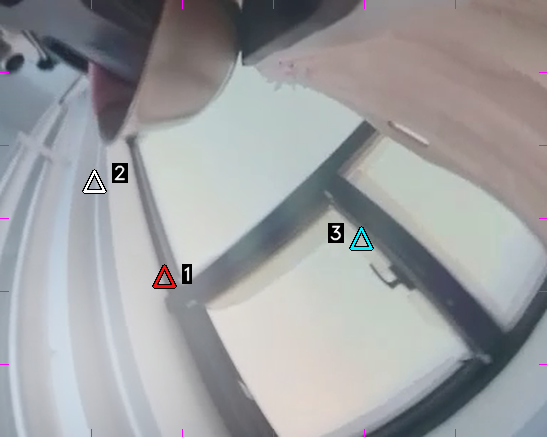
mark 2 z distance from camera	1.15 m
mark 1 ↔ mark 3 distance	0.92 m
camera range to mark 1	1.02 m
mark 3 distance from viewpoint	0.84 m
